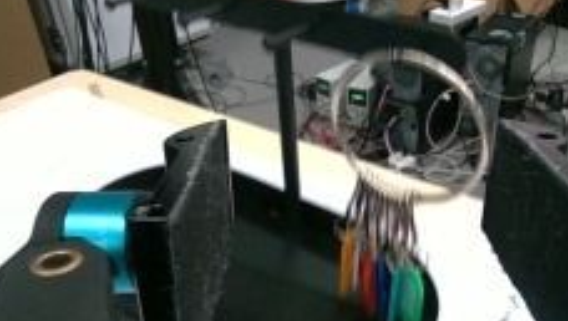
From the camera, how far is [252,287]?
0.385 meters

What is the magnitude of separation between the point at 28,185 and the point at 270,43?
349 mm

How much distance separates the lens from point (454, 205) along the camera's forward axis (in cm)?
45.5

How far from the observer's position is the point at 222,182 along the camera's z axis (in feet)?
0.346

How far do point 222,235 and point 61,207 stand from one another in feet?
0.097

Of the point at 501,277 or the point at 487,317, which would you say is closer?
the point at 487,317

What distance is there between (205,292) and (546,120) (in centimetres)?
204.7

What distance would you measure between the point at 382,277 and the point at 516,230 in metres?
0.238

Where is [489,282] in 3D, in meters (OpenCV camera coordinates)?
(0.147, 0.087, 0.374)

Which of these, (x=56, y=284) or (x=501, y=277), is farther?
(x=501, y=277)

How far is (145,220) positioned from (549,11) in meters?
2.812

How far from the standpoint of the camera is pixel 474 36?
1653mm

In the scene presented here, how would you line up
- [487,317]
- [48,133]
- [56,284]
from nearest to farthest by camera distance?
1. [56,284]
2. [487,317]
3. [48,133]

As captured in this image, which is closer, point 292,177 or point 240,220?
point 292,177

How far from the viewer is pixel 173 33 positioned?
154.2 cm

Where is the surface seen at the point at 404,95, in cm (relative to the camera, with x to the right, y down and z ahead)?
(37.1, -19.6, 164.9)

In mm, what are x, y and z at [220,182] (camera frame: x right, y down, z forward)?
(-12, 4, 104)

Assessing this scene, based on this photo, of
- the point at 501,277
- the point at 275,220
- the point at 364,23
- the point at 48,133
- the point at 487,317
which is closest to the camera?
the point at 364,23

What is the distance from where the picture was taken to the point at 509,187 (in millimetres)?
100

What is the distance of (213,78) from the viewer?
235.2 cm

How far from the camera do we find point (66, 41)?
6.658ft

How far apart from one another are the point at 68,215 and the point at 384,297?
0.277 metres

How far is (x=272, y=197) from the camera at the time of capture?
0.442m
